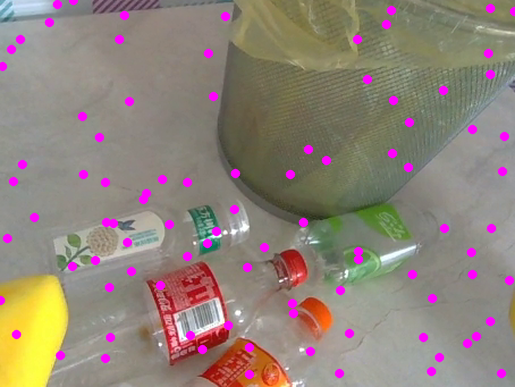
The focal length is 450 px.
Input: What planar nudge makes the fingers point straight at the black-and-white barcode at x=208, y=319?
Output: left 53 millimetres / down 185 millimetres
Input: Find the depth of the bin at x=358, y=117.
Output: 311 millimetres
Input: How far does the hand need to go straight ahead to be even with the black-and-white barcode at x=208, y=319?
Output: 155 millimetres
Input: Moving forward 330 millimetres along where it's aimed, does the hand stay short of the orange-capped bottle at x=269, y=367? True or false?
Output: false
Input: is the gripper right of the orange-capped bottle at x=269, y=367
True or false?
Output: true
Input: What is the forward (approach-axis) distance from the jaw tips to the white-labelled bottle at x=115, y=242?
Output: 190 millimetres
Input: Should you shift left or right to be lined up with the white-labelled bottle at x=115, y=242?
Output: left
